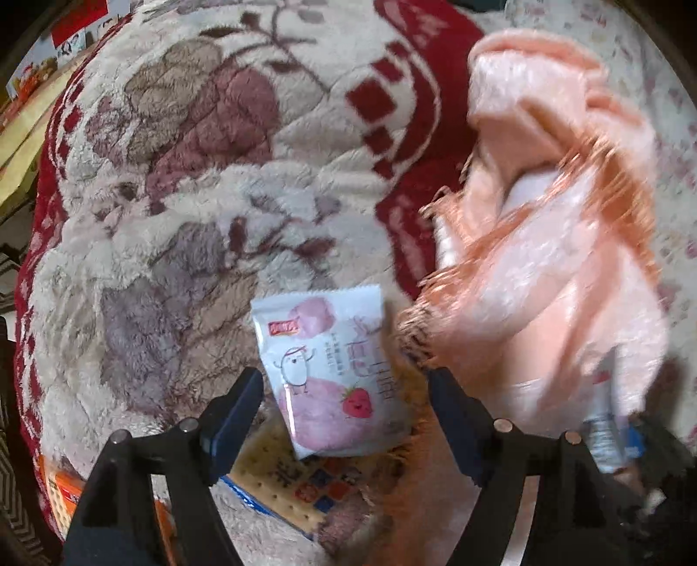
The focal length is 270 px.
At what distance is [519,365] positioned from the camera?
0.143 m

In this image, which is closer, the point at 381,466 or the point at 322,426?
the point at 322,426

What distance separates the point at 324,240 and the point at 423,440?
0.131 meters

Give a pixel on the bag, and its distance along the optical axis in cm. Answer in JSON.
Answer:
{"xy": [328, 374], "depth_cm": 10.5}

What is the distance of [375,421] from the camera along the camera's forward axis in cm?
10.5

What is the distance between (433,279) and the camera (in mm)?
168

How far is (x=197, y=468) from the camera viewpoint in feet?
0.181

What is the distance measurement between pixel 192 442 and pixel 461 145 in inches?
10.04

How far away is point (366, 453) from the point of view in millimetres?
103

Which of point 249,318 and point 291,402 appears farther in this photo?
point 249,318

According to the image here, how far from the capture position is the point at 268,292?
149mm

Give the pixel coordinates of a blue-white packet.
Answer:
(605, 440)

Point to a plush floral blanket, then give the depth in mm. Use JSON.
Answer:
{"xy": [196, 196], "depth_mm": 163}

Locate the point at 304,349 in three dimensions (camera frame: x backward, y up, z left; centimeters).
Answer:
(-10.7, -2.0, 1.7)

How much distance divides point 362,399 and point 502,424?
0.187 ft

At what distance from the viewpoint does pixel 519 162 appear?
5.60 inches

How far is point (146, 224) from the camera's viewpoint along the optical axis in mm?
129

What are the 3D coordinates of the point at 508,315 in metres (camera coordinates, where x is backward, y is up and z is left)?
(-0.129, -0.009, -0.090)

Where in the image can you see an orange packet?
(60,487)

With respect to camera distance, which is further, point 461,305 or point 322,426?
point 461,305

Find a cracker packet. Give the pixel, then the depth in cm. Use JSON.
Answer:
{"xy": [283, 483], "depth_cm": 10.1}

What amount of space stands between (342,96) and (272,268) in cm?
12.9
